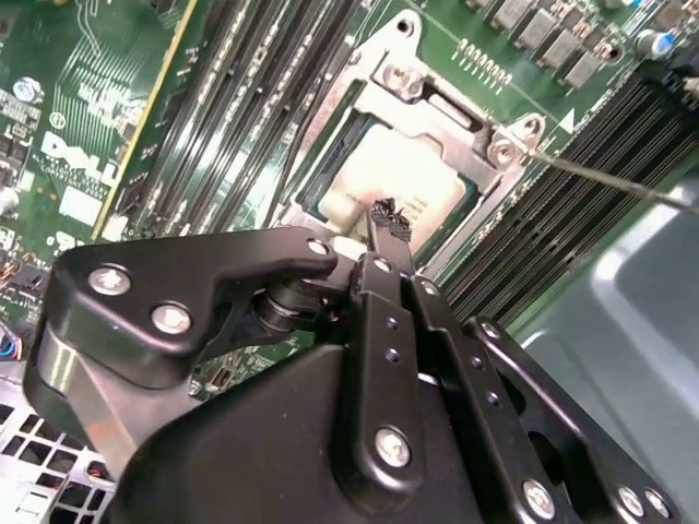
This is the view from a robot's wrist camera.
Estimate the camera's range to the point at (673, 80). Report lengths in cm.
I'd say 13.2cm.

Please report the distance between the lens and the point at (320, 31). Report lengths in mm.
I'd say 133mm.

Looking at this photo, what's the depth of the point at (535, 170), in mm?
That's 160mm.

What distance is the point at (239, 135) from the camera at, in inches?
Around 5.8in.

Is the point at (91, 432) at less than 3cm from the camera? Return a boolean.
false

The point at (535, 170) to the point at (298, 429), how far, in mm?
Somewhere around 135mm.

